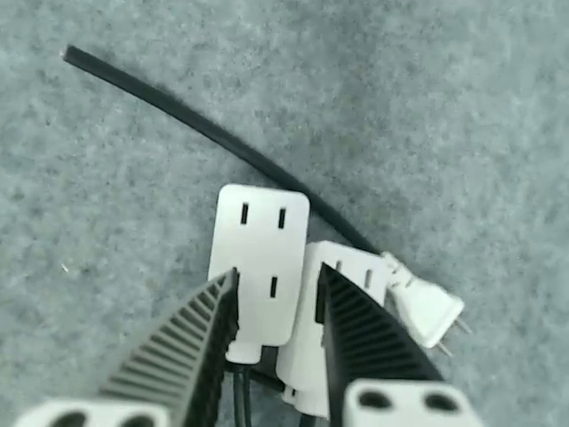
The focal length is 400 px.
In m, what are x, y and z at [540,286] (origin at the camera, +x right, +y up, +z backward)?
(0.124, -0.035, -0.194)

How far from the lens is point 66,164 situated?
0.435 ft

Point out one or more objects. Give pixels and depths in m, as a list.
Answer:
- loose plug (424,308): 0.162 m

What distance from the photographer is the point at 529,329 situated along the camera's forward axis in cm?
19.2

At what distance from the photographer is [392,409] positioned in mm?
72

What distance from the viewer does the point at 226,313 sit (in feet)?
0.35

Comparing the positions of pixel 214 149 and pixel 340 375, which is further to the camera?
pixel 214 149

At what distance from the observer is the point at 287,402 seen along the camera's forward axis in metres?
0.14

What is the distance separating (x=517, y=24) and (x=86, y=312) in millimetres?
223

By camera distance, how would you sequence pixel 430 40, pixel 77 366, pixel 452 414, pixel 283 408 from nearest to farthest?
pixel 452 414 < pixel 77 366 < pixel 283 408 < pixel 430 40

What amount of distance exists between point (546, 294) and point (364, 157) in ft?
0.38

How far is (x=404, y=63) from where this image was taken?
0.566ft

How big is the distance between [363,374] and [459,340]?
0.383ft

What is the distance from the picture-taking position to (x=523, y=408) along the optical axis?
190mm

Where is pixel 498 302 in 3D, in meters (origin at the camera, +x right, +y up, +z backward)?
(0.100, -0.041, -0.186)

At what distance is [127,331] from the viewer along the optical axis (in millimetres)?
138

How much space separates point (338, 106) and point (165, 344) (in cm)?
11.4
